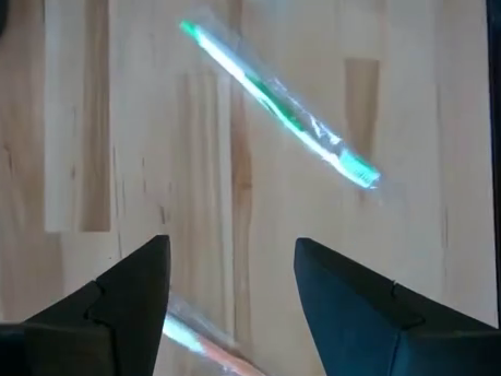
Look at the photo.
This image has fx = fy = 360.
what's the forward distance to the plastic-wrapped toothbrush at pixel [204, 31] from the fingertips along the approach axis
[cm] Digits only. 18.6
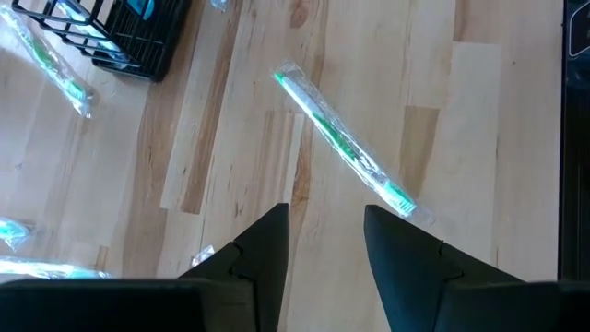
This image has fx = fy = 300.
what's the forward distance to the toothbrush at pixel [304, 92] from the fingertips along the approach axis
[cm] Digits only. 20.5
